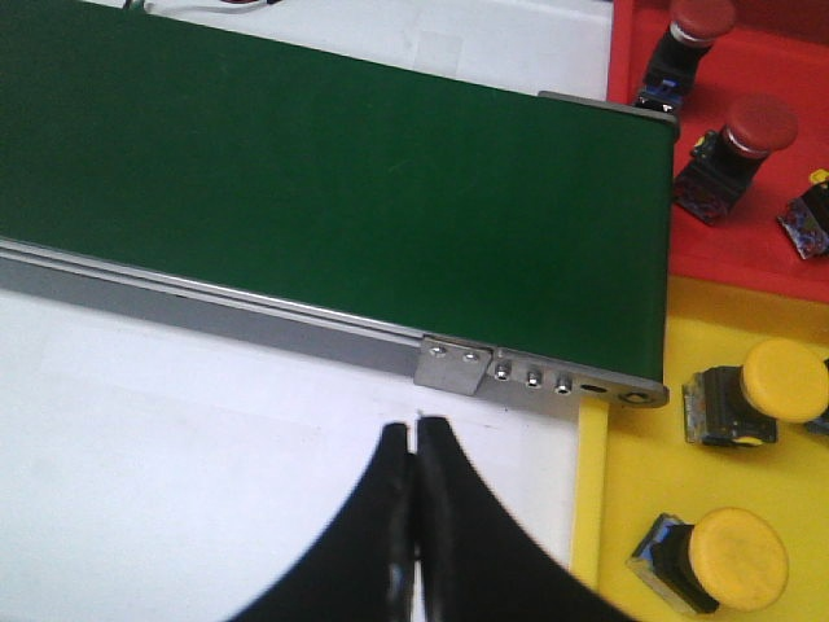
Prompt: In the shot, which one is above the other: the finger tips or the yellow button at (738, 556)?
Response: the finger tips

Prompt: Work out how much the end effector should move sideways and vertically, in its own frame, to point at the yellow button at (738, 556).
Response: right 12.4 centimeters / down 11.1 centimeters

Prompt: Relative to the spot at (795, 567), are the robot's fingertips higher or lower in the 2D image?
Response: higher

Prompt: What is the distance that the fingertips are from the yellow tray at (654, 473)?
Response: approx 26.0 centimeters

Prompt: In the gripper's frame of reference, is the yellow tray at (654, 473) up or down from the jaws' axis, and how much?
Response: down 13.4 centimeters

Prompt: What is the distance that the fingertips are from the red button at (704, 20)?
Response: approx 36.1 centimeters

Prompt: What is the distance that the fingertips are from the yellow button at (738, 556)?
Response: approx 19.5 centimeters

